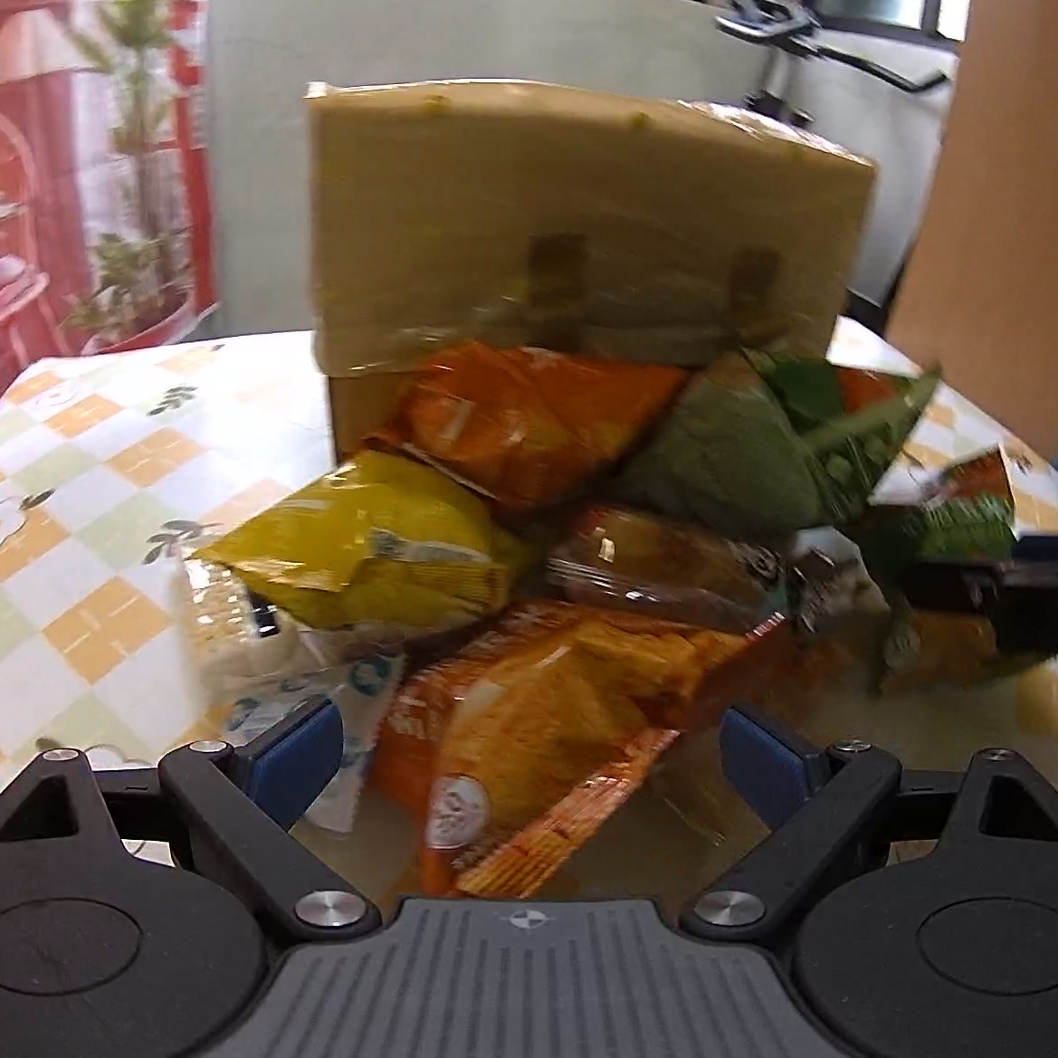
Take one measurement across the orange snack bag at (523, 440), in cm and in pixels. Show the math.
Actual size ≈ 6.5 cm
Endpoints: (514, 510), (537, 348)
Apparent size = √((537 − 514)² + (510 − 348)²) = 164 px
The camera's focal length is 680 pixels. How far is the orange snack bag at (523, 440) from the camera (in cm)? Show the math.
Distance = focal length × actual size ÷ apparent size = 680 × 6.5 ÷ 164 = 27.0 cm
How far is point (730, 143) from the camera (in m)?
0.24
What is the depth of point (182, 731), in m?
0.22
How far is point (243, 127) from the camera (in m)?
1.26
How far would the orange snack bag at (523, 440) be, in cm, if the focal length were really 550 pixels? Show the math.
Distance = focal length × actual size ÷ apparent size = 550 × 6.5 ÷ 164 = 21.8 cm
